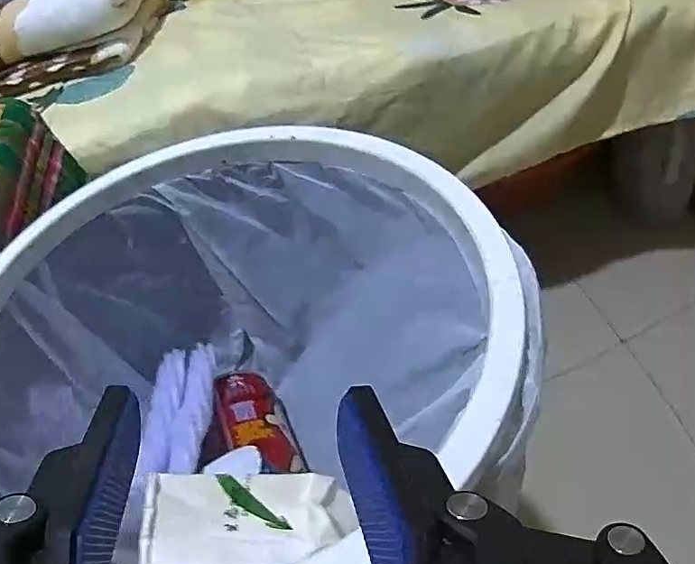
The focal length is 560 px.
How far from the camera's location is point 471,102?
562 millimetres

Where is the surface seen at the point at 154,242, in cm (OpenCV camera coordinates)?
(-10.8, -2.2, 30.0)

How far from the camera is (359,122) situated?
0.537m

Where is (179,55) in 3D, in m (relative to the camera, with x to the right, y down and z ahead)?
(-0.191, -0.270, 0.601)

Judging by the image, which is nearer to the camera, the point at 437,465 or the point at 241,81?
the point at 437,465

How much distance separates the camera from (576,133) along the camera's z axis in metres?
0.617

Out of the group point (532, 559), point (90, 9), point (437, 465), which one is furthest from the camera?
point (90, 9)

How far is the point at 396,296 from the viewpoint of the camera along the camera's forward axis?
0.269 meters

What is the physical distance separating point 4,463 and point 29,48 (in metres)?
0.631

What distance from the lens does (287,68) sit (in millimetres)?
531

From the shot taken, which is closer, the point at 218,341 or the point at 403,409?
the point at 403,409

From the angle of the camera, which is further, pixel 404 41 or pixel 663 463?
pixel 663 463

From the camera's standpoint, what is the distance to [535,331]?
7.02 inches

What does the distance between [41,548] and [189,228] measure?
0.251m

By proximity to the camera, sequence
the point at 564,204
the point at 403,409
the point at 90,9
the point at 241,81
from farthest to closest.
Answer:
the point at 564,204, the point at 90,9, the point at 241,81, the point at 403,409

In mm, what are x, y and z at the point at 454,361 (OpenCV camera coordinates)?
(41, 30, 209)

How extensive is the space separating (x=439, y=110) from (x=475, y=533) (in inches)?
20.84

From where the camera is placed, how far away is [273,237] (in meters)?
0.312

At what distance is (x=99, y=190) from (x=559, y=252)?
80.4 centimetres

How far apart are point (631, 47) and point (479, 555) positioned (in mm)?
675

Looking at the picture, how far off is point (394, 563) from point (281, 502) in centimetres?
15.8

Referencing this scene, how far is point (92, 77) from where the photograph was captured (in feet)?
1.977

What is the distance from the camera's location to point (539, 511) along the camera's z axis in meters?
0.617
